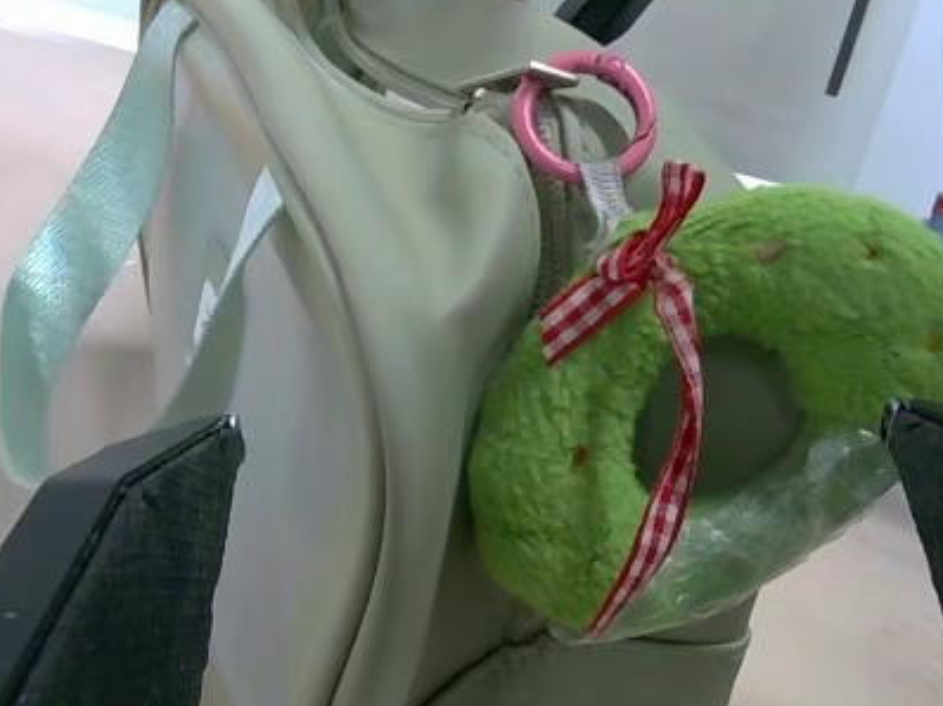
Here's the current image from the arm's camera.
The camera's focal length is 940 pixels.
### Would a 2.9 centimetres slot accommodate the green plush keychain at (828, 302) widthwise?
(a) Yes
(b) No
(b)

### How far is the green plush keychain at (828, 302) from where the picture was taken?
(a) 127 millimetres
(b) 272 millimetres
(a)

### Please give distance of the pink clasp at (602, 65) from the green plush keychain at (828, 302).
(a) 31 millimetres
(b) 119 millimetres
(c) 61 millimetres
(c)

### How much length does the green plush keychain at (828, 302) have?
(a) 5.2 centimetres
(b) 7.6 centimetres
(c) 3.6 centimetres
(b)

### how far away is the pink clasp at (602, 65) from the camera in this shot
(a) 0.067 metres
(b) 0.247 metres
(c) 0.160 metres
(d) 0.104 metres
(c)

